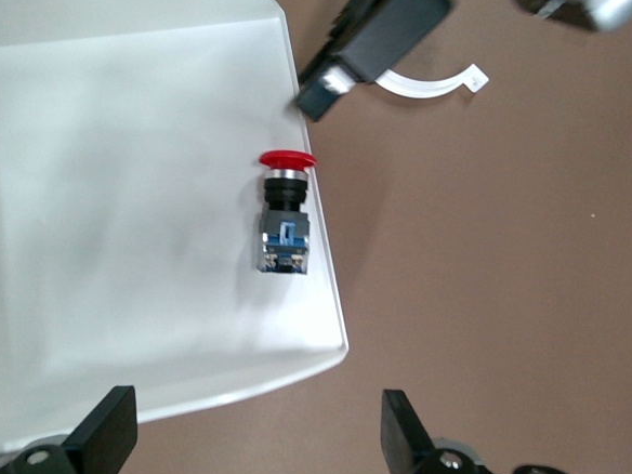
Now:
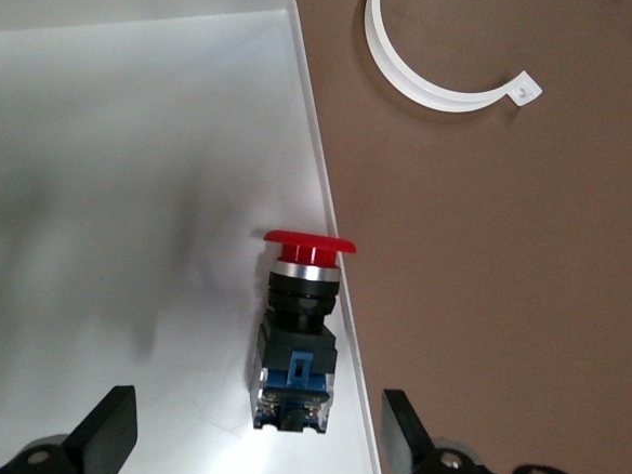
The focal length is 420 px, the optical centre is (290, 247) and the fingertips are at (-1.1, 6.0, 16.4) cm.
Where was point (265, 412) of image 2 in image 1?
[268, 264]
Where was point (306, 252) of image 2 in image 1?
[285, 161]
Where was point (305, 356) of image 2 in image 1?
[290, 225]
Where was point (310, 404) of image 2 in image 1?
[295, 256]
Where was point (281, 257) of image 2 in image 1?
[270, 167]
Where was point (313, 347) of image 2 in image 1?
[294, 219]
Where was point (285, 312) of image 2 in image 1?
[275, 200]
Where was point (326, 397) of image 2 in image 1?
[305, 250]
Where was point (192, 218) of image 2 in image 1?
[212, 159]
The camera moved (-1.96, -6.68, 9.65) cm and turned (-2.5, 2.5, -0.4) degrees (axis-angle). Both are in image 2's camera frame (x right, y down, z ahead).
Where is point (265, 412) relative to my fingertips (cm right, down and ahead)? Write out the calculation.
In image 1: (268, 264)
Lens distortion: small
Corrected for the turn = (268, 264) rotated by (2.5, -2.5, 0.4) degrees = (250, 245)
Parallax in y = 245 - 412 = -167 px
Pixels from centre = 245 - 247 = -2 px
Depth = (focal length × move down - pixels from centre × move ahead) / parallax = (420 × (-6.68) - (-2) × 9.65) / (-167) = (-2805.6 - (-19.3)) / (-167) = -2786.3 / (-167) = 16.7 cm
Right of the camera = (x - centre x) × depth / focal length = (265 - 290) × 16.7 / 420 = -1.0 cm
Down from the camera = (y - centre y) × depth / focal length = (412 - 247) × 16.7 / 420 = 6.6 cm
Offset = (right, down, depth) - fingertips = (-1.0, 6.6, 16.7) - (-1.1, 6.0, 16.4) = (0.1, 0.6, 0.3) cm
Would closing now pinch that exact spot? yes
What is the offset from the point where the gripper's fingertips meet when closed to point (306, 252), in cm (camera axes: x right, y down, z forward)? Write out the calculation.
In image 1: (285, 161)
Lens distortion: small
Corrected for the turn = (285, 161) rotated by (2.5, -2.5, 0.4) degrees = (267, 141)
Parallax in y = 141 - 252 = -111 px
Pixels from centre = 141 - 247 = -106 px
Depth = (focal length × move down - pixels from centre × move ahead) / parallax = (420 × (-6.68) - (-106) × 9.65) / (-111) = (-2805.6 - (-1022.9)) / (-111) = -1782.7 / (-111) = 16.1 cm
Right of the camera = (x - centre x) × depth / focal length = (306 - 290) × 16.1 / 420 = 0.6 cm
Down from the camera = (y - centre y) × depth / focal length = (252 - 247) × 16.1 / 420 = 0.2 cm
Offset = (right, down, depth) - fingertips = (0.6, 0.2, 16.1) - (-1.1, 6.0, 16.4) = (1.7, -5.8, -0.3) cm
Would closing now pinch that exact spot? no
